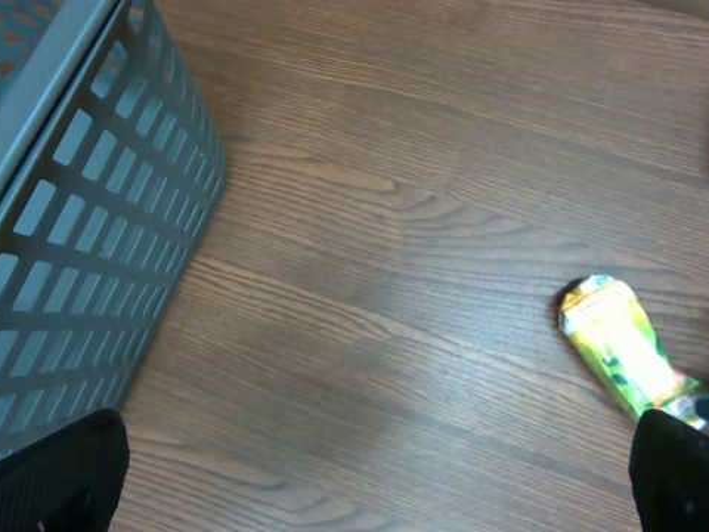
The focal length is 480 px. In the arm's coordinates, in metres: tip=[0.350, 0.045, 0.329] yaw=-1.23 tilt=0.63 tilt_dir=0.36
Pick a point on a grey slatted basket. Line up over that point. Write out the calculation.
Grey slatted basket: at (27, 192)
Spot straight below the gripper: (372, 372)
Error right in the picture ~ -0.142 m
Error up in the picture ~ 0.080 m
Picture right, in the arm's axes = (cos(yaw), sin(yaw)) = (cos(-1.23), sin(-1.23)) = (0.334, -0.942)
Picture up, in the arm's axes = (-sin(yaw), cos(yaw)) = (0.942, 0.334)
Move = error right * picture right + error up * picture up = -0.142 * (0.334, -0.942) + 0.080 * (0.942, 0.334) = (0.028, 0.160) m
New position = tip + move = (0.350, 0.045) + (0.028, 0.160) = (0.378, 0.205) m
Distance to move = sqrt(0.028**2 + 0.160**2) = 0.162 m
Lined up before the move (within 0.02 m)? 0.162 >= 0.02, so no
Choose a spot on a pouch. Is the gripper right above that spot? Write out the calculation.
Pouch: at (621, 355)
Spot straight below the gripper: (372, 372)
Error right in the picture ~ 0.199 m
Error up in the picture ~ 0.016 m
Picture right, in the arm's axes = (cos(yaw), sin(yaw)) = (cos(-1.23), sin(-1.23)) = (0.334, -0.942)
Picture up, in the arm's axes = (-sin(yaw), cos(yaw)) = (0.942, 0.334)
Move = error right * picture right + error up * picture up = 0.199 * (0.334, -0.942) + 0.016 * (0.942, 0.334) = (0.082, -0.182) m
New position = tip + move = (0.350, 0.045) + (0.082, -0.182) = (0.432, -0.137) m
Distance to move = sqrt(0.082**2 + (-0.182)**2) = 0.200 m
Lined up (within 0.02 m)? 0.200 >= 0.02, so no
